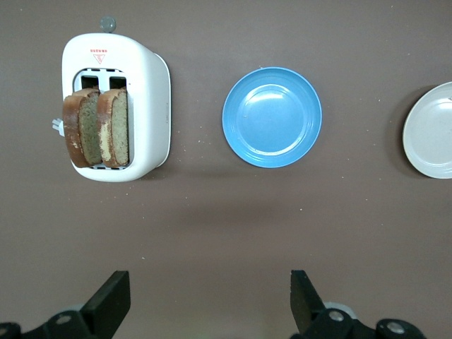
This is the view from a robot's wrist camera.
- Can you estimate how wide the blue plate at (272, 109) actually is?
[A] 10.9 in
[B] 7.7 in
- [B]
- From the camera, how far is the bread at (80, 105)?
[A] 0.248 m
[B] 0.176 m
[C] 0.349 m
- [C]
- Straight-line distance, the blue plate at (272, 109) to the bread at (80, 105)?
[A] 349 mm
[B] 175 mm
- [A]
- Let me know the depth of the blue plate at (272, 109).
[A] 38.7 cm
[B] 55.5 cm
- [B]
